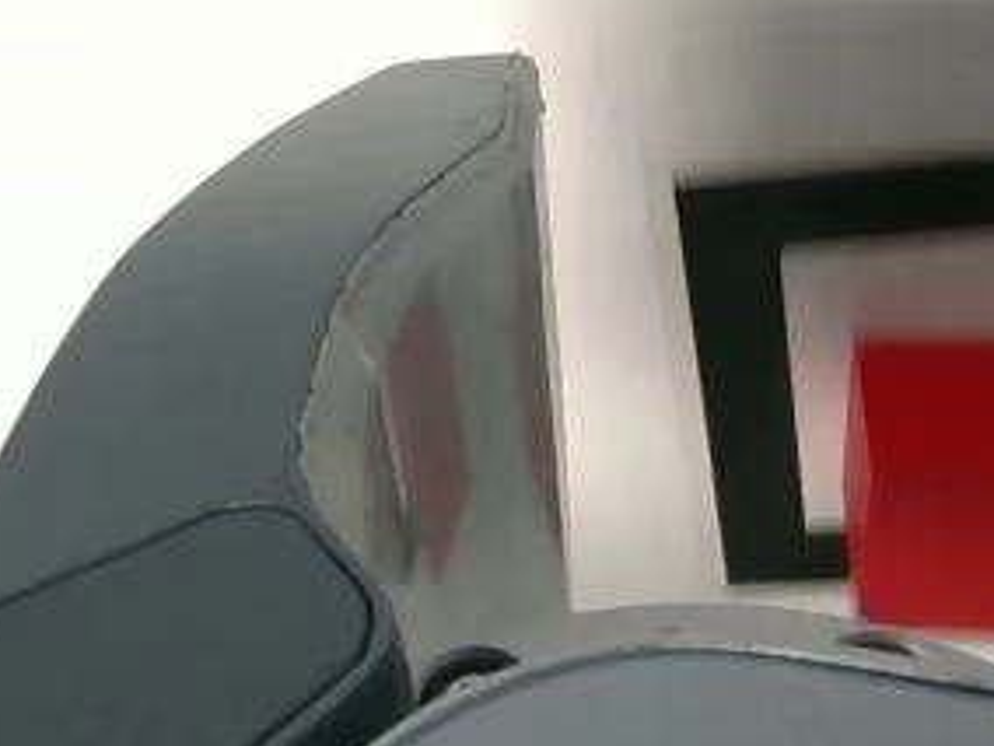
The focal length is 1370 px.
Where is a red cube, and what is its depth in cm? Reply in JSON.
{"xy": [978, 481], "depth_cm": 22.2}
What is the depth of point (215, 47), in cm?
24.6
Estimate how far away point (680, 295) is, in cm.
26.2
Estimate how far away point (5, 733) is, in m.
0.066
